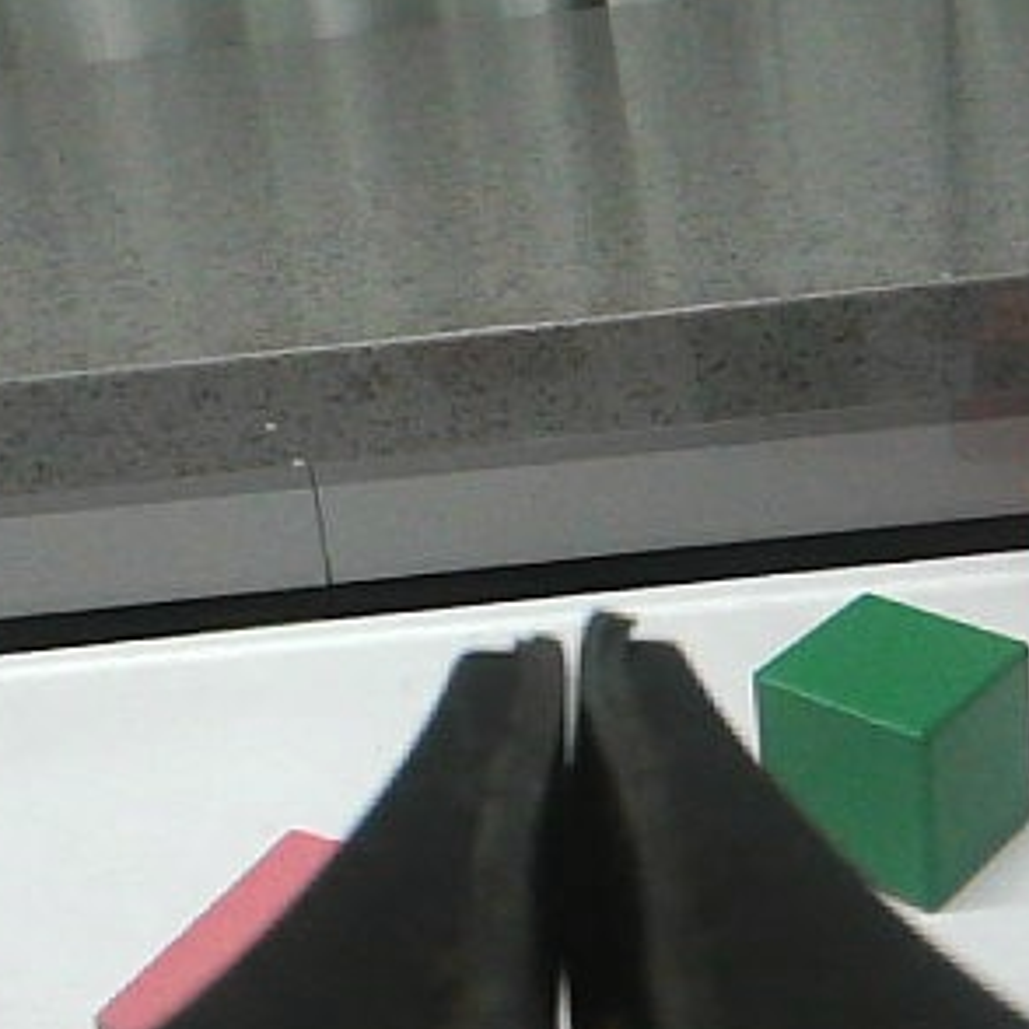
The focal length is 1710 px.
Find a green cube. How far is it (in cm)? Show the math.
Location: (894, 708)
Edge pixels: (817, 626), (1012, 832)
Apparent size = √((1012 - 817)² + (832 - 626)²) = 284 px
Physical size ≈ 6.7 cm
Distance from the camera = focal length · physical size / apparent size = 1710 · 6.7 / 284 = 40.3 cm
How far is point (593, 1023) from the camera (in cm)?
9.6
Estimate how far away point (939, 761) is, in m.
0.392
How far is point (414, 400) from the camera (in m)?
0.545
